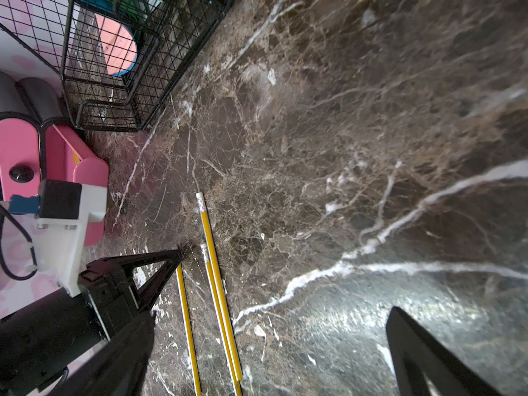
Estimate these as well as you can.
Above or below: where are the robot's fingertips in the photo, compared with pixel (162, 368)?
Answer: above
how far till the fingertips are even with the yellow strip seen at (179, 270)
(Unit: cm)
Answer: 15.6
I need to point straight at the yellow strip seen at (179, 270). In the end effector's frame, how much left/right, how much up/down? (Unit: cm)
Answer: left: 10.9, then down: 11.8
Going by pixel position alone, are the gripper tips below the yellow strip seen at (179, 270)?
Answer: yes
